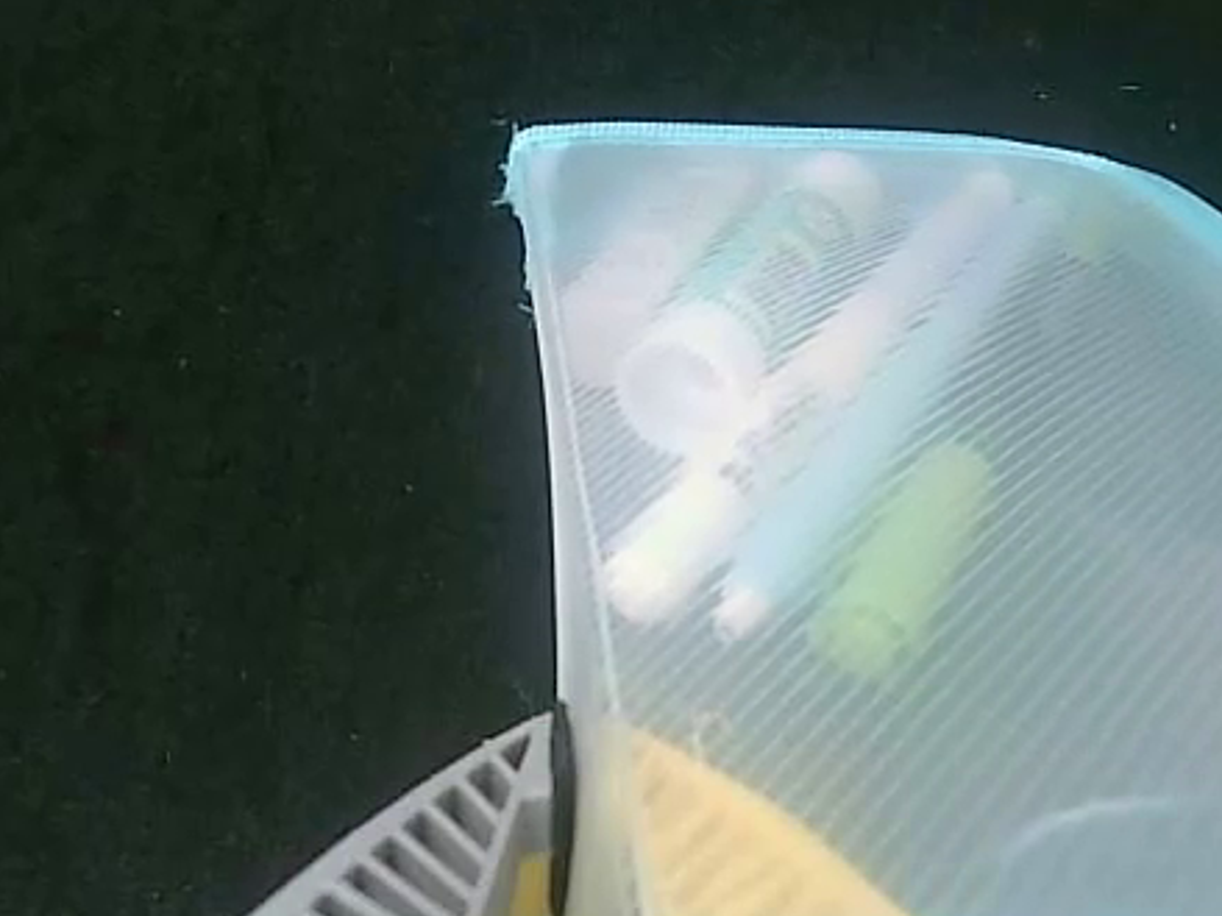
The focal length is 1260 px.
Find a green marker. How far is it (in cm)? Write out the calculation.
Position in the image: (903, 558)
Opposite edges: (860, 535), (951, 583)
Span in the image = sqrt((951 - 860)^2 + (583 - 535)^2) = 103 px
Actual span ≈ 1.8 cm
Depth = focal length * actual span / span in the image = 1260 * 1.8 / 103 = 22.0 cm
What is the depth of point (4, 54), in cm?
24.2
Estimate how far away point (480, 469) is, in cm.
23.7
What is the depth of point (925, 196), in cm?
26.0
